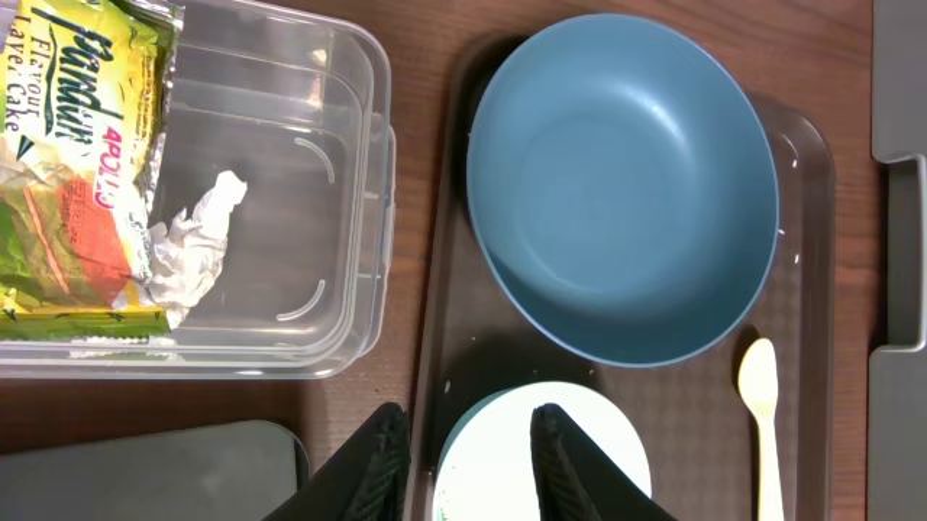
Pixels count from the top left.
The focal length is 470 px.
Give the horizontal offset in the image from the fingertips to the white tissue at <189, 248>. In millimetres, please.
Left by 125 millimetres.
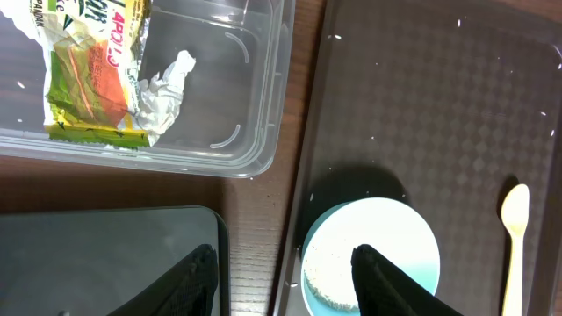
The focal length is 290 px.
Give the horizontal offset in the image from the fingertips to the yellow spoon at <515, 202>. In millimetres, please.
Right by 245 millimetres.
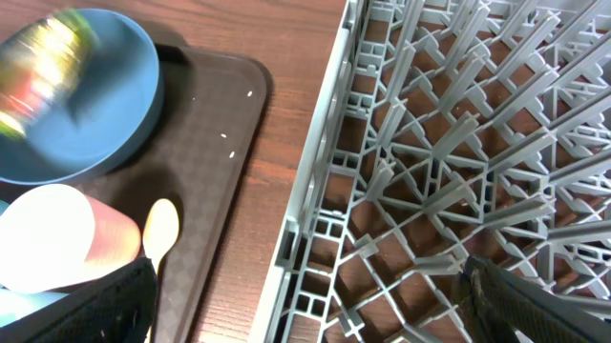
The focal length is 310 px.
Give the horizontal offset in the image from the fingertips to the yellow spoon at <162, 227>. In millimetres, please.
Left by 134 millimetres.
